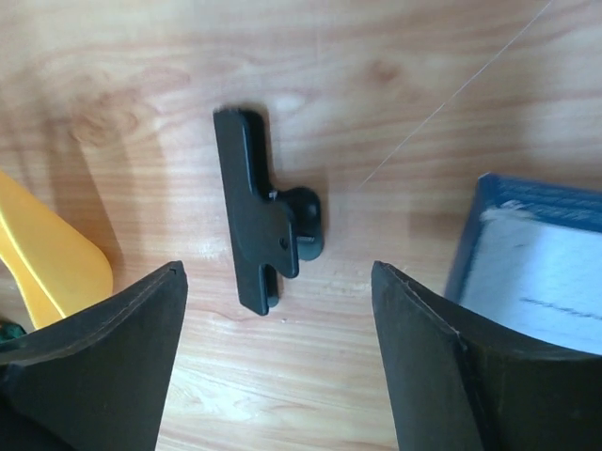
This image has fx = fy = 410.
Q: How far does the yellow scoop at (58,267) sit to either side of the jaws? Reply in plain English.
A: I'd say 9.8 cm left.
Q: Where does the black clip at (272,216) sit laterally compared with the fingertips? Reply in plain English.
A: Best guess: 0.3 cm right.
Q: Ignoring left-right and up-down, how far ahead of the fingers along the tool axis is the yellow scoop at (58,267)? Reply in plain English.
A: Roughly 2.4 cm ahead of the tips.
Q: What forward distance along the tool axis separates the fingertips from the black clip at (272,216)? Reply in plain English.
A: Roughly 2.9 cm ahead of the tips.
